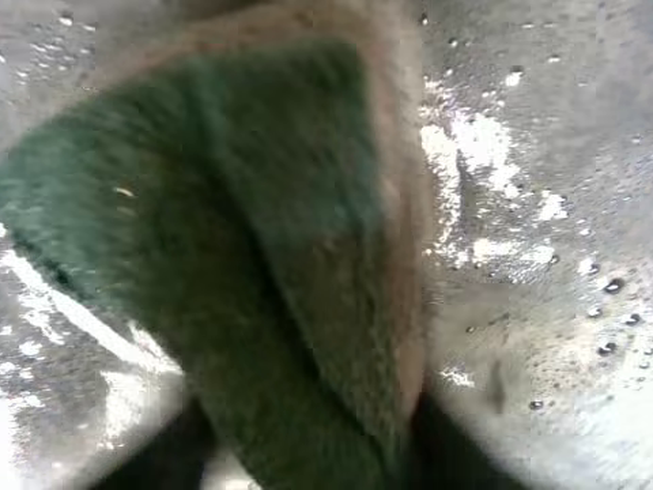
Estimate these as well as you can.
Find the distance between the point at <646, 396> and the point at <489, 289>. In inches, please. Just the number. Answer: 1.8
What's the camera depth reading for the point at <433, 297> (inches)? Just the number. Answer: 3.3
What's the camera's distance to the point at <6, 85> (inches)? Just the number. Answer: 2.7
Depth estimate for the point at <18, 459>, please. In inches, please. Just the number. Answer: 4.0
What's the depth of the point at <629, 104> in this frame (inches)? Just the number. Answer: 2.8
